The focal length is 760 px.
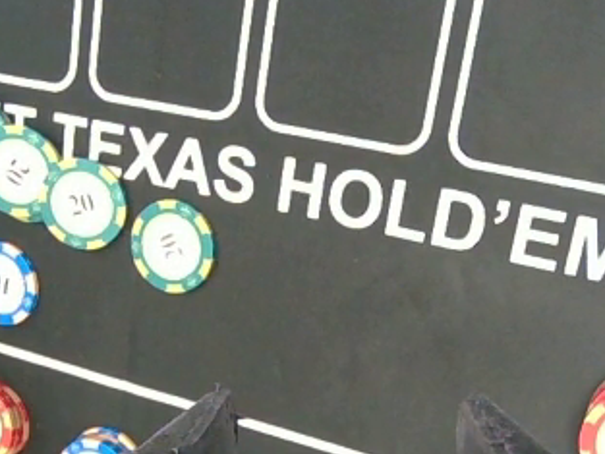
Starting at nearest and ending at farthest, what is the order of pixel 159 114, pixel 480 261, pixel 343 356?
1. pixel 480 261
2. pixel 343 356
3. pixel 159 114

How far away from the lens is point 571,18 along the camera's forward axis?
26.4cm

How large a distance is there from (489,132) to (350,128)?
0.175ft

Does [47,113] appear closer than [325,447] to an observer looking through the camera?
No

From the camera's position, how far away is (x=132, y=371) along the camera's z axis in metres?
0.346

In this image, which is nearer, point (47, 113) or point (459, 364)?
point (459, 364)

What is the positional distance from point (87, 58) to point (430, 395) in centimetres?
20.2

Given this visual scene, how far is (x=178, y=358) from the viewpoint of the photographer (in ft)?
1.102

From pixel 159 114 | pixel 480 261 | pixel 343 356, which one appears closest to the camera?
pixel 480 261

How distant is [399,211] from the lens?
0.293 meters

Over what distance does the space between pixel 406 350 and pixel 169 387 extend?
11.2cm

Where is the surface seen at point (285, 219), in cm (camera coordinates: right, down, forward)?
(-0.7, -0.3, 31.1)

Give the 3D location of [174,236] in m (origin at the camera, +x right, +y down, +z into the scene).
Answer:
(-0.053, 0.005, 0.326)

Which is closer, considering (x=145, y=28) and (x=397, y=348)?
(x=397, y=348)

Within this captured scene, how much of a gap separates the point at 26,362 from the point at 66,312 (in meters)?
0.037

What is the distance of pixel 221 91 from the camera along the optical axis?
31.5 cm

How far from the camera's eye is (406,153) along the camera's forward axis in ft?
0.949

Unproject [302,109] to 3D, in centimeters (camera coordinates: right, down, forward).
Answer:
(0.0, -4.5, 30.3)

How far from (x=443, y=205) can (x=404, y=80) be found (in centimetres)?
4.9

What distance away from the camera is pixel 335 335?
307 mm

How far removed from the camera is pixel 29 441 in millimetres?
372

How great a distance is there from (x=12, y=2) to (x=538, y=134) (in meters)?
0.233

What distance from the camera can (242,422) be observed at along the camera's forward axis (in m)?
0.327
